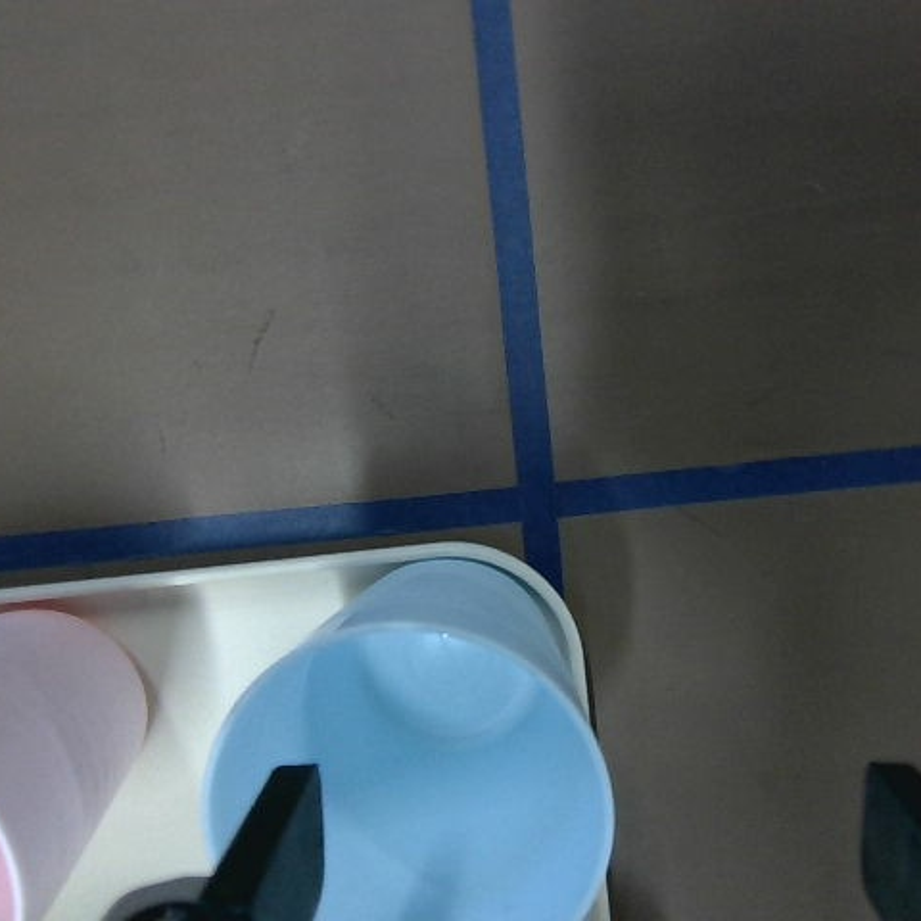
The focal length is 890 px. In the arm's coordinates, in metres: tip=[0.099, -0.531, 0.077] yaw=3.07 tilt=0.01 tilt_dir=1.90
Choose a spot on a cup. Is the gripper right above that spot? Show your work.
Cup: pixel (432, 705)
Spot straight below the gripper: (596, 750)
Gap right in the picture ≈ -0.041 m
Gap up in the picture ≈ -0.020 m, after correcting for the viewing angle (in raw pixels, the point is above the landing spot)
Picture right, in the arm's axes = (cos(yaw), sin(yaw)) = (cos(3.07), sin(3.07)) = (-0.997, 0.072)
Picture up, in the arm's axes = (-sin(yaw), cos(yaw)) = (-0.072, -0.997)
Move = gap right × picture right + gap up × picture up = -0.041 × (-0.997, 0.072) + (-0.020) × (-0.072, -0.997) = (0.042, 0.017) m
Goal = tip + move = (0.099, -0.531) + (0.042, 0.017) = (0.141, -0.514) m
Distance to move = √(0.042² + 0.017²) = 0.045 m
Lined up (within 0.02 m)? 0.045 ≥ 0.02, so no
